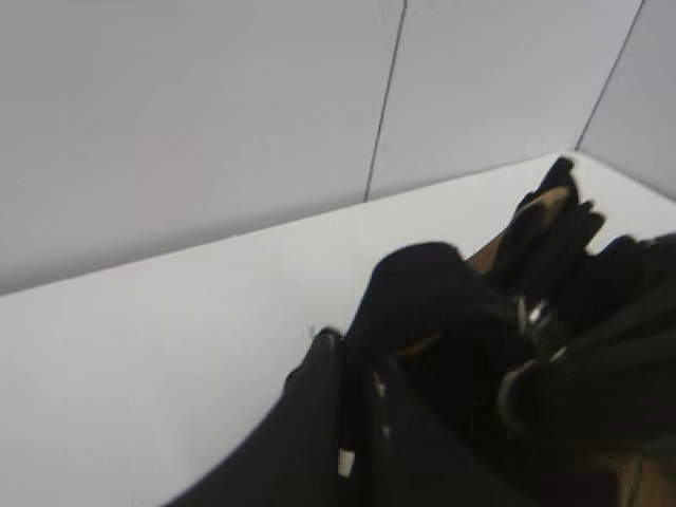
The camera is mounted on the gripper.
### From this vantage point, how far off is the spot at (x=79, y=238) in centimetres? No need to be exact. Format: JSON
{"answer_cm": 42}

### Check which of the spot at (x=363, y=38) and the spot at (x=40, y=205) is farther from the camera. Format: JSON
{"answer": "spot at (x=363, y=38)"}

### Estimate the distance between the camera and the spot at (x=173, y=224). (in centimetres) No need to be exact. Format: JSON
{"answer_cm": 46}

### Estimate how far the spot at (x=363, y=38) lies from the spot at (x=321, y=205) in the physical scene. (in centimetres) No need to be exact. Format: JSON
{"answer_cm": 18}

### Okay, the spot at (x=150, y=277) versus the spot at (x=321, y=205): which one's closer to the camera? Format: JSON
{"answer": "spot at (x=150, y=277)"}

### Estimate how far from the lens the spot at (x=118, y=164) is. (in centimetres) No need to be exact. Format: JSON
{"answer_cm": 40}

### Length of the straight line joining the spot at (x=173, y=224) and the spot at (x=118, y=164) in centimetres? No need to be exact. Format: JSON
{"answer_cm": 8}

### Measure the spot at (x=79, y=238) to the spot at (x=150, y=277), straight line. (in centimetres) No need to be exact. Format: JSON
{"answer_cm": 6}

